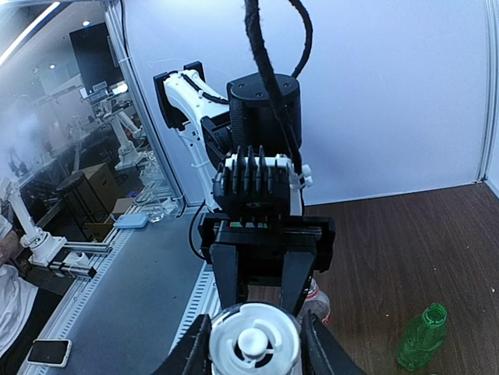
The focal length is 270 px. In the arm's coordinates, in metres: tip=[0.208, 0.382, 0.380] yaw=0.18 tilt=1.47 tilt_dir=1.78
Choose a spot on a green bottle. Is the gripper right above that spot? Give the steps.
Green bottle: pixel (425, 336)
Where the gripper would land: (257, 327)
Gap right in the image ≈ 0.169 m
Gap up in the image ≈ 0.071 m (measured parallel to the ground, though from here the point appears below the landing spot)
Image right, in the arm's axes = (cos(yaw), sin(yaw)) = (cos(0.18), sin(0.18)) = (0.984, 0.179)
Image up, in the arm's axes = (-sin(yaw), cos(yaw)) = (-0.179, 0.984)
Move = gap right × image right + gap up × image up = 0.169 × (0.984, 0.179) + 0.071 × (-0.179, 0.984) = (0.154, 0.100) m
Goal = tip + move = (0.208, 0.382) + (0.154, 0.100) = (0.362, 0.482) m
Length of the move = √(0.154² + 0.100²) = 0.184 m
Lined up (within 0.02 m)? 0.184 ≥ 0.02, so no
